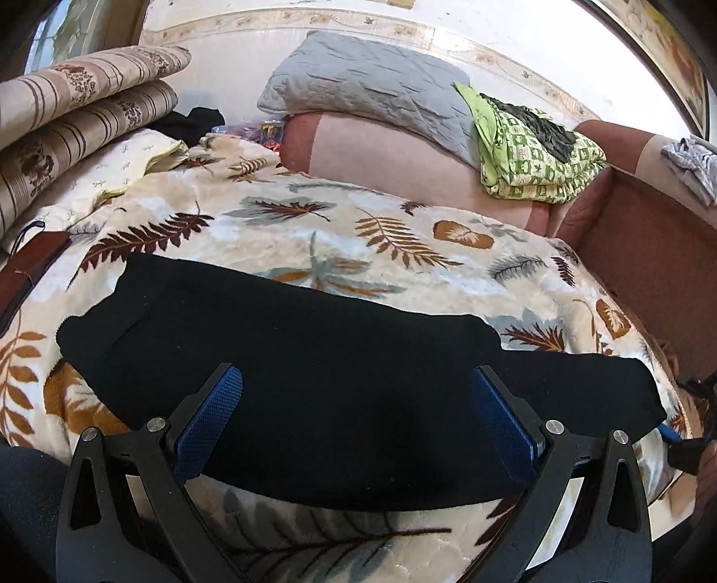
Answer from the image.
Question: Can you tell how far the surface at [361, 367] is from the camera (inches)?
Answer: I'd estimate 6.5in.

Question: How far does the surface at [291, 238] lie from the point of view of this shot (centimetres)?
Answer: 29.4cm or so.

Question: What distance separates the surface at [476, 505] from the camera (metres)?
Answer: It's roughly 0.114m from the lens.

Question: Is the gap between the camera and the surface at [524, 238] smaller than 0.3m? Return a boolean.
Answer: False

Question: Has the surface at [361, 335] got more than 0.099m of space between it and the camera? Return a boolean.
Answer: True

